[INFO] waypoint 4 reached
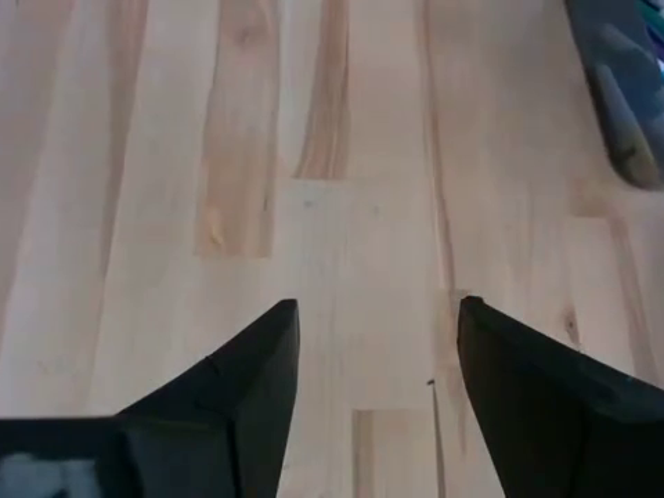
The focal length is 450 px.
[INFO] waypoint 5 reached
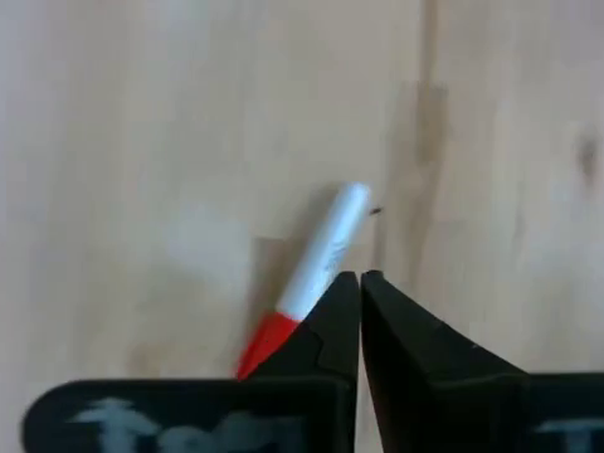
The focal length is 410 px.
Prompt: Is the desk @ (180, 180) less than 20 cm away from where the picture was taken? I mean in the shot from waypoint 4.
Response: Nope

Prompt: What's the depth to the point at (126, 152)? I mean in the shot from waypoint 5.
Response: It's roughly 14.2 cm from the lens.

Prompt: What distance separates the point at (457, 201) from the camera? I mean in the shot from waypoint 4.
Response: It's about 27.0 cm away.

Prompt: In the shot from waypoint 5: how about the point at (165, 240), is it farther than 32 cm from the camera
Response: Nope

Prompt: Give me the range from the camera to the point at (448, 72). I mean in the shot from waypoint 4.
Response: It's 29.7 cm away.

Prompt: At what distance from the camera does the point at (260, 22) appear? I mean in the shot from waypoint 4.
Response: Maybe 29.6 cm.

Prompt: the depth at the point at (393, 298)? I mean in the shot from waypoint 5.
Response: About 8.9 cm.

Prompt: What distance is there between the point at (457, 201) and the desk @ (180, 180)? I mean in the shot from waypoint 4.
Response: Roughly 16.2 cm in a straight line.

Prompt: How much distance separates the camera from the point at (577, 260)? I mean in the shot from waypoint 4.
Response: The depth is 26.5 cm.

